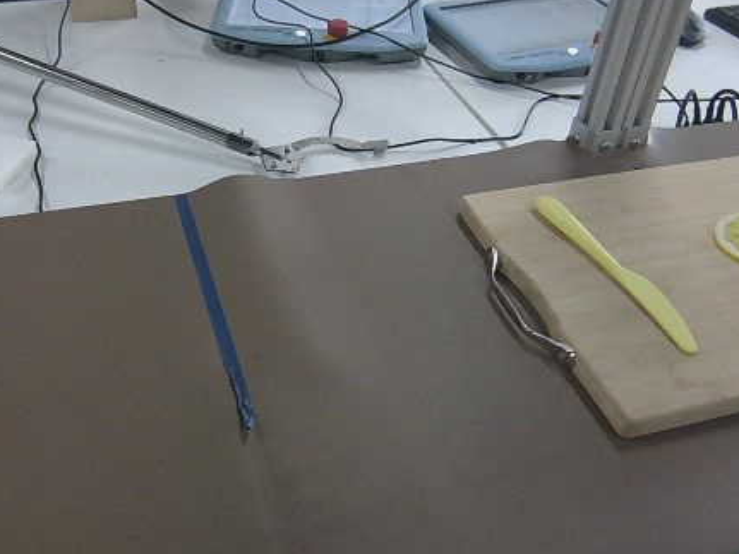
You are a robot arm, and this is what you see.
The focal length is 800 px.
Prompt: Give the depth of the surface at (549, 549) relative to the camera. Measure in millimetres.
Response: 432 millimetres

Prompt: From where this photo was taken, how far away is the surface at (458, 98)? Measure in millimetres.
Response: 1024 millimetres

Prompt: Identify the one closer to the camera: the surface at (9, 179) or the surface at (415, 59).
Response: the surface at (9, 179)

